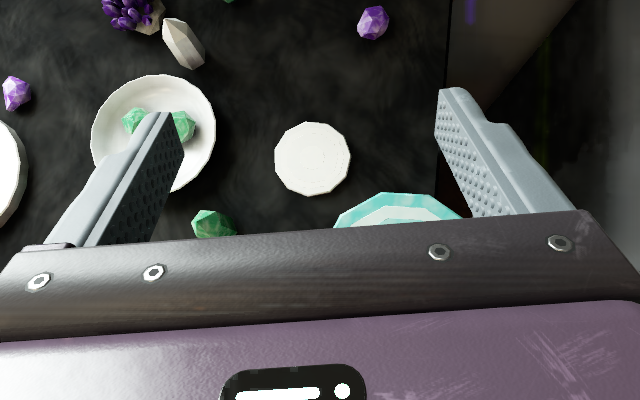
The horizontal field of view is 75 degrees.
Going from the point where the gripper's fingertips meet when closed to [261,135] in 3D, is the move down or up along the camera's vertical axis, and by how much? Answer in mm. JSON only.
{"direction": "up", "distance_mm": 38}

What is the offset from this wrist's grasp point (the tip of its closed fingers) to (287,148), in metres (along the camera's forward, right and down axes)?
(0.264, -0.028, -0.023)

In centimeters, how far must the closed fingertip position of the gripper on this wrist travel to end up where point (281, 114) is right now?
28.7

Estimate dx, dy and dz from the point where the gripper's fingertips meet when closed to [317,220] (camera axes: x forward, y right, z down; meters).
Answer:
(0.254, 0.003, 0.050)

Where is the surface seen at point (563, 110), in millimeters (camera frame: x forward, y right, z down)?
(692, 407, -150)

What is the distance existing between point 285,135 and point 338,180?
7.3 cm

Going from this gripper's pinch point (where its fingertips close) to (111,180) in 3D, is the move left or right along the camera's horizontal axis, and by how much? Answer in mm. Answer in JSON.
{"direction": "left", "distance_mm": 55}

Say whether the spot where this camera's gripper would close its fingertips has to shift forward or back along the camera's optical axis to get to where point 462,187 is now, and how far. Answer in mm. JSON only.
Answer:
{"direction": "back", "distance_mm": 28}

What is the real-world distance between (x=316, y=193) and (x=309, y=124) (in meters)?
0.073

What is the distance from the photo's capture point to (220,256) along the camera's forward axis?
75 millimetres

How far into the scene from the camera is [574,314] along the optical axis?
0.060 metres

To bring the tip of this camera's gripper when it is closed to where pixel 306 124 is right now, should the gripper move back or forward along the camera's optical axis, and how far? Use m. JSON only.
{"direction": "forward", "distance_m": 0.268}

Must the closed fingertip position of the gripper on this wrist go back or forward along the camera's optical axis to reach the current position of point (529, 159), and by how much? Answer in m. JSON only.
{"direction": "back", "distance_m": 0.047}

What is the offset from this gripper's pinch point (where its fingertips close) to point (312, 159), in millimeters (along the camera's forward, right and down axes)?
(260, -2, -11)

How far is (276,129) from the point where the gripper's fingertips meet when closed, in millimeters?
282

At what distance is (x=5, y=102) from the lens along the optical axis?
448 mm

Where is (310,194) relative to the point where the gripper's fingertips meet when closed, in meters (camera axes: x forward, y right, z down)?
(0.254, -0.004, 0.024)

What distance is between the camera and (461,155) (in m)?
0.132

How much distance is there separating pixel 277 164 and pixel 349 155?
0.242ft

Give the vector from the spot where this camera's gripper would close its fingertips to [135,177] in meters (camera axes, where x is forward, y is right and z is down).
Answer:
(-0.038, -0.050, 0.023)
